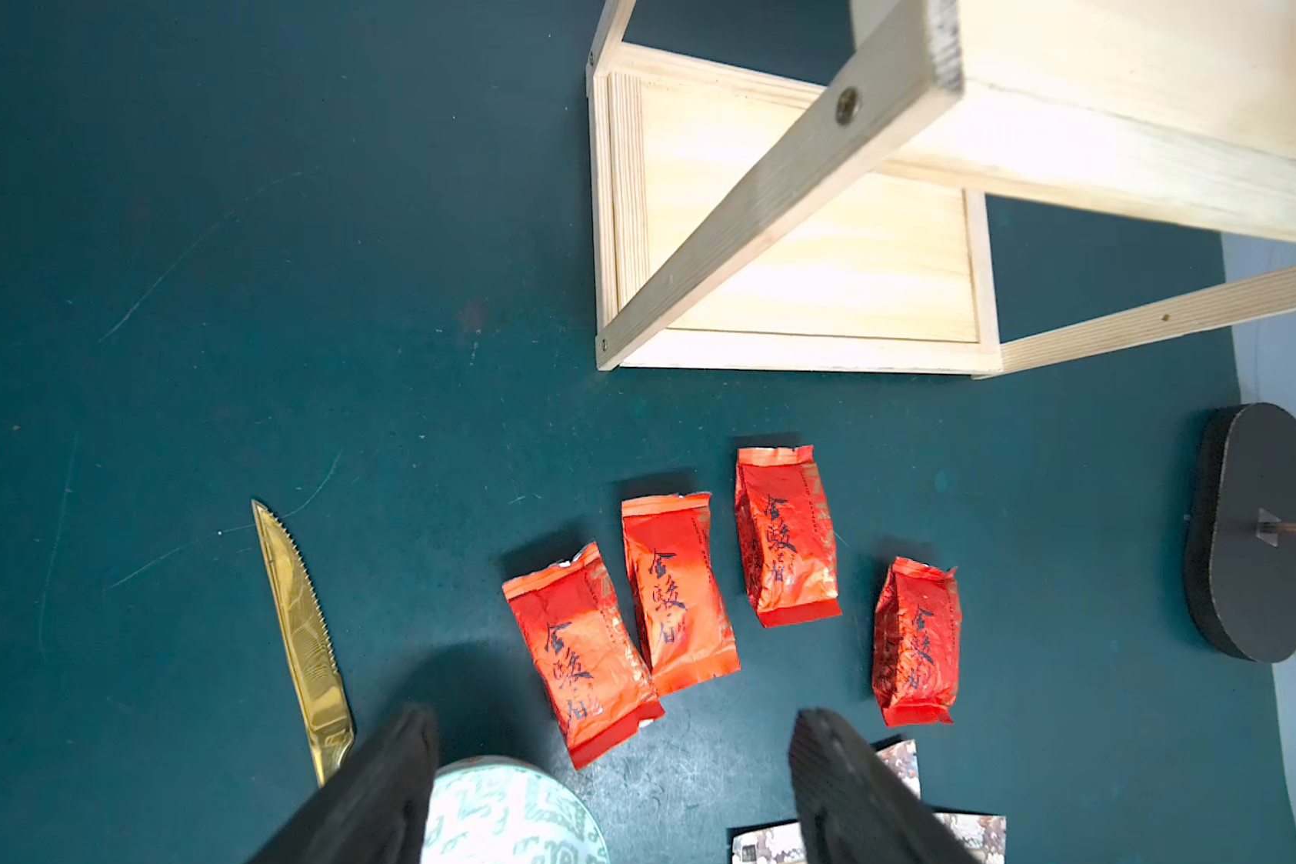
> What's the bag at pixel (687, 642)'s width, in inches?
1.9 in wide.
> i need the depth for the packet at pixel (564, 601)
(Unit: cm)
27.2 cm.
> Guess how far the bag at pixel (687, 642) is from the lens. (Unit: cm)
29.0 cm from the camera.
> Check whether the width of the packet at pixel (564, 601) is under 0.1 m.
Yes
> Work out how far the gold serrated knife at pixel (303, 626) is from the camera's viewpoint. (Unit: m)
About 0.252 m.
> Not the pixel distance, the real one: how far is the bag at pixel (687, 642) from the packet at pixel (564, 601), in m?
Best guess: 0.075 m.
